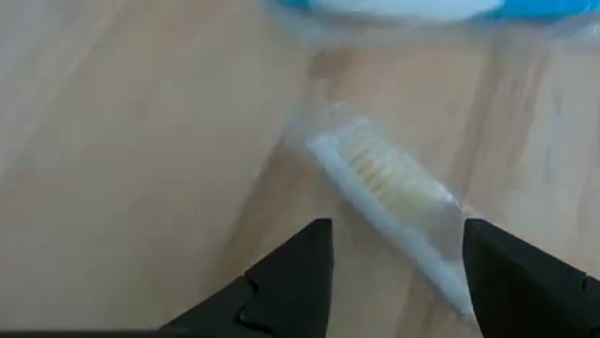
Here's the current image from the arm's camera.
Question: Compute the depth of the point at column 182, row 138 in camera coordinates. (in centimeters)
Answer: 10.3 centimetres from the camera.

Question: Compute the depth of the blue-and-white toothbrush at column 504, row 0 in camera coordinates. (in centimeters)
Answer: 12.4 centimetres from the camera.

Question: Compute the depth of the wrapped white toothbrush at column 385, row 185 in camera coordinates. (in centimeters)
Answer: 11.1 centimetres from the camera.

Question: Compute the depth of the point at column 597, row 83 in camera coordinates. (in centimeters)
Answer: 13.6 centimetres from the camera.

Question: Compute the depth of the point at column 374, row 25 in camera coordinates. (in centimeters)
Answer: 11.9 centimetres from the camera.

